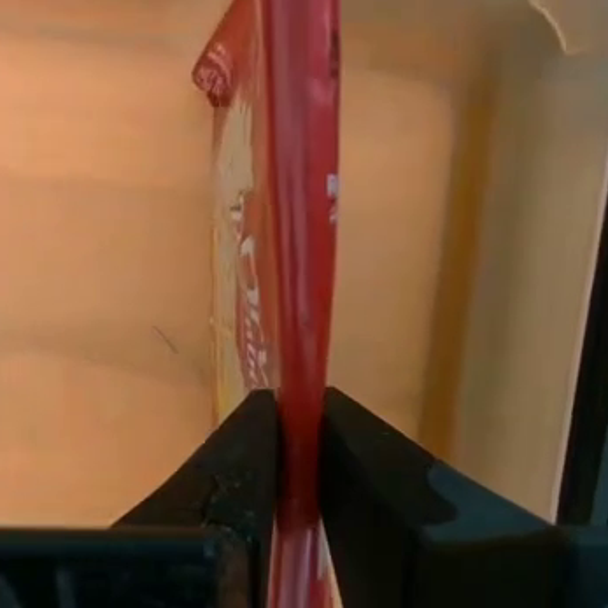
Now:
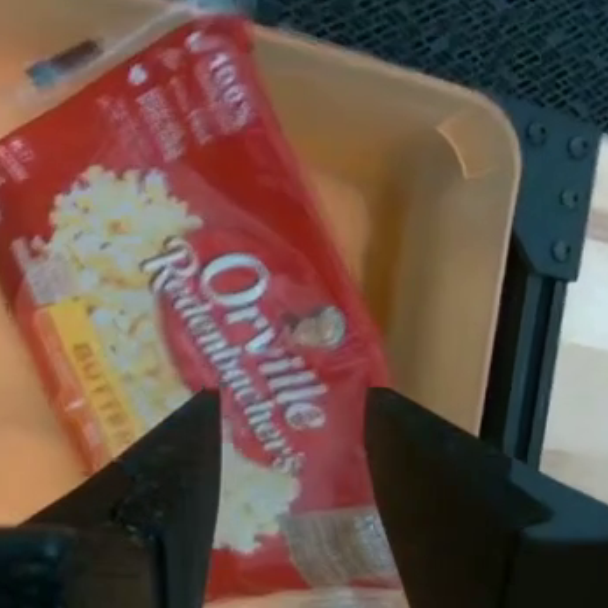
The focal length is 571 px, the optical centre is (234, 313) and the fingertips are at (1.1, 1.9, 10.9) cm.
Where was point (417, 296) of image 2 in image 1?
[511, 201]
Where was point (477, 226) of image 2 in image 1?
[581, 114]
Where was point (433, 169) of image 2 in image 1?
[524, 49]
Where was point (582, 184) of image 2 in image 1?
out of view
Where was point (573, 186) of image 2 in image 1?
out of view
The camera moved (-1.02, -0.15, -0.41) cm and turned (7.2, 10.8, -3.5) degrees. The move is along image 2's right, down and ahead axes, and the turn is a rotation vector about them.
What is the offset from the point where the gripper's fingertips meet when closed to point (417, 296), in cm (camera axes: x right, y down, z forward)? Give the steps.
In image 1: (511, 201)
Lens distortion: small
With the camera's turn undone = (511, 201) rotated by (-7.2, -10.8, 3.5) degrees = (389, 292)
Shift in x = 389 − 417 = -28 px
Pixels from centre = 389 − 234 = 155 px
Depth = (focal length × move right − pixels from centre × move ahead) / shift = (571 × (-1.02) − 155 × (-0.41)) / (-28) = (-582.42 − (-63.55)) / (-28) = -518.87 / (-28) = 18.5 cm
Right of the camera = (x − centre x) × depth / focal length = (417 − 234) × 18.5 / 571 = 5.9 cm
Down from the camera = (y − centre y) × depth / focal length = (296 − 313) × 18.5 / 571 = -0.6 cm
Offset = (right, down, depth) − fingertips = (5.9, -0.6, 18.5) − (1.1, 1.9, 10.9) = (4.8, -2.5, 7.6) cm
Would closing now pinch that exact spot? no
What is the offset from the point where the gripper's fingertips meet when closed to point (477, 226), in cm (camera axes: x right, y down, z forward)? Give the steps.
In image 1: (581, 114)
Lens distortion: small
With the camera's turn undone = (581, 114) rotated by (-7.2, -10.8, 3.5) degrees = (447, 221)
Shift in x = 447 − 477 = -30 px
Pixels from centre = 447 − 234 = 213 px
Depth = (focal length × move right − pixels from centre × move ahead) / shift = (571 × (-1.02) − 213 × (-0.41)) / (-30) = (-582.42 − (-87.33)) / (-30) = -495.09 / (-30) = 16.5 cm
Right of the camera = (x − centre x) × depth / focal length = (477 − 234) × 16.5 / 571 = 7.0 cm
Down from the camera = (y − centre y) × depth / focal length = (226 − 313) × 16.5 / 571 = -2.5 cm
Offset = (right, down, depth) − fingertips = (7.0, -2.5, 16.5) − (1.1, 1.9, 10.9) = (5.9, -4.4, 5.6) cm
Would closing now pinch that exact spot? no
